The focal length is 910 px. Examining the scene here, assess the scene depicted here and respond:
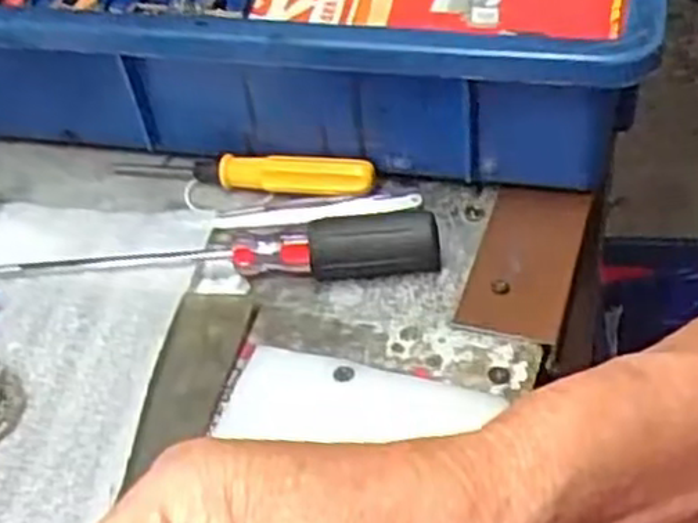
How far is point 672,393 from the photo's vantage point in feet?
0.736

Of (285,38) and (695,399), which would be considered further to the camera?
(285,38)

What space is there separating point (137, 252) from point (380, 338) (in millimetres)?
111

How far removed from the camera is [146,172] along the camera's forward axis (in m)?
0.423

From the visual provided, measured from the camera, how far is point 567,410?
21.4cm

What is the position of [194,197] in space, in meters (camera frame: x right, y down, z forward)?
(-0.068, -0.028, 0.406)

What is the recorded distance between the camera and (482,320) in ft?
1.108

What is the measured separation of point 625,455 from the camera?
211 millimetres

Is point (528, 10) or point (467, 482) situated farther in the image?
point (528, 10)

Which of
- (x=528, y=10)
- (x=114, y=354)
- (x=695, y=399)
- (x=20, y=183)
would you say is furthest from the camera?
(x=528, y=10)

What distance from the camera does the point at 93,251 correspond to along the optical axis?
380 mm

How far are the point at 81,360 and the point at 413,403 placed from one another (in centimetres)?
12.2

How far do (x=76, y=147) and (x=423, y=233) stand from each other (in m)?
0.188

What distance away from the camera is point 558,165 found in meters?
0.365

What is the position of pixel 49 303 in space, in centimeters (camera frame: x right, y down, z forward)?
(-11.5, 1.6, 35.5)

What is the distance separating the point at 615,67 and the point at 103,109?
225mm

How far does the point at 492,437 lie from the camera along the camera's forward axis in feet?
0.677

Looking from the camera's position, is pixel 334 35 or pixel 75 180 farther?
pixel 75 180

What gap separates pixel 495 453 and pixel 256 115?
0.230 meters

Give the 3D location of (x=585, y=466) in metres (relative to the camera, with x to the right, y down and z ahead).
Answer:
(0.053, 0.047, 0.204)

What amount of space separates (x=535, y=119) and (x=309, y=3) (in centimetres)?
21.6

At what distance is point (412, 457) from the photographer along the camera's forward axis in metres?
0.194

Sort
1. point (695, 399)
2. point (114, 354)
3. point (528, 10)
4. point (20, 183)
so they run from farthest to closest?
1. point (528, 10)
2. point (20, 183)
3. point (114, 354)
4. point (695, 399)
